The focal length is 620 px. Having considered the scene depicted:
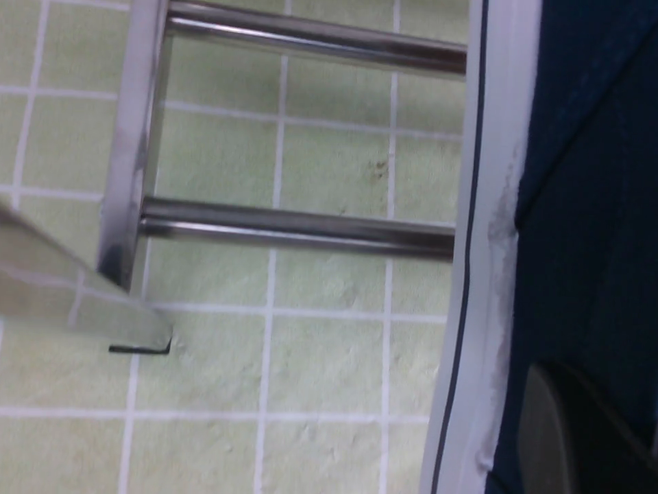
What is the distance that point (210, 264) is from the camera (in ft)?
0.79

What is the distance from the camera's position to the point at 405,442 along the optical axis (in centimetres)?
24.1

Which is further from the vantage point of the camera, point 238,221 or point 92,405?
point 92,405

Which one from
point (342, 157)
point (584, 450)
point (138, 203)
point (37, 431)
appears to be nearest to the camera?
point (584, 450)

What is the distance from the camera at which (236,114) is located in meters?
0.25

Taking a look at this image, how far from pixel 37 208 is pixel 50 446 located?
86 millimetres

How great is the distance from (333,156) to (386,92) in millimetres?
38

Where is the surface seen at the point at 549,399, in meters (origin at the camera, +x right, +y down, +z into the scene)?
(0.037, 0.026, 0.103)

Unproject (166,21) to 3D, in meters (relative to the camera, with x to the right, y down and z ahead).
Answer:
(-0.046, -0.064, 0.177)

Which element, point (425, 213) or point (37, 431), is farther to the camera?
point (425, 213)

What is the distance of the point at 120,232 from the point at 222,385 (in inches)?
3.70

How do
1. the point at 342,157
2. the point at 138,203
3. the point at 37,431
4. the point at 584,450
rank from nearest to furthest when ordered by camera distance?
the point at 584,450
the point at 138,203
the point at 37,431
the point at 342,157

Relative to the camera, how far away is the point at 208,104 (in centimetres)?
25.3

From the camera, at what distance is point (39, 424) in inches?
8.69

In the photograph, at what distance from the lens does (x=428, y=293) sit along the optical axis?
0.25 m

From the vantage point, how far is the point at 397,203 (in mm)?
259

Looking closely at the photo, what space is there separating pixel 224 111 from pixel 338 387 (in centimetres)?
12.0

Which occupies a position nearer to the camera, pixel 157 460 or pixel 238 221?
pixel 238 221

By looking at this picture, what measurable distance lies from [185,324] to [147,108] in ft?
0.32

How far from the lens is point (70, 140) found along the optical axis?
241 millimetres

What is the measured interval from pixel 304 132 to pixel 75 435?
0.14 meters

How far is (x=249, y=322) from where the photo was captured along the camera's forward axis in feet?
0.79

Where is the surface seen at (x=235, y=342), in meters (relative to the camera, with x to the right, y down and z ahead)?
(-0.036, 0.037, 0.237)
